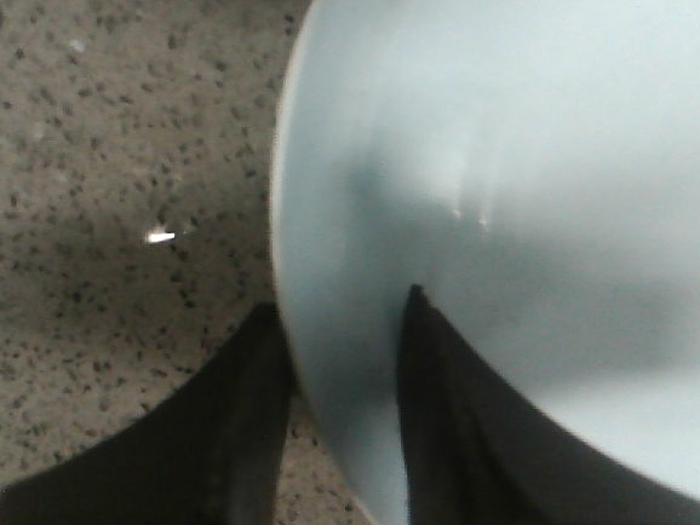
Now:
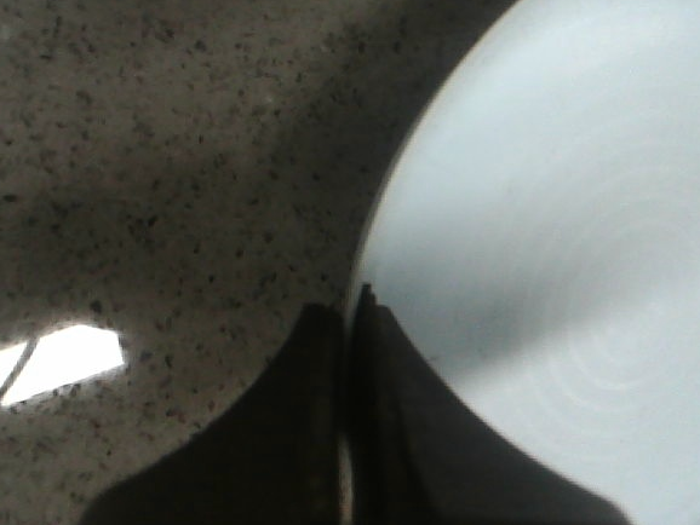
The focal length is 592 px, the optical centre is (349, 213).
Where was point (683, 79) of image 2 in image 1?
out of view
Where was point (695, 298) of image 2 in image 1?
out of view
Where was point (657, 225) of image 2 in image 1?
out of view
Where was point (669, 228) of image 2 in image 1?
out of view
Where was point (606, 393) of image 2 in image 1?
out of view
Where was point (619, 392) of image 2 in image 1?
out of view
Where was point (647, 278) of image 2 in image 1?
out of view
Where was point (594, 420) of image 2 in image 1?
out of view
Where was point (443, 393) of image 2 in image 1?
on the gripper
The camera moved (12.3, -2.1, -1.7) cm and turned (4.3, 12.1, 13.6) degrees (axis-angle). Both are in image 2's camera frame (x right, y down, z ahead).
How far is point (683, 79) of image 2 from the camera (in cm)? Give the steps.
In image 1: out of view, so can't triangulate
Estimated depth ≈ 15.3 cm
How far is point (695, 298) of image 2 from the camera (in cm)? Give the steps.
In image 1: out of view, so can't triangulate
Estimated depth ≈ 17.1 cm
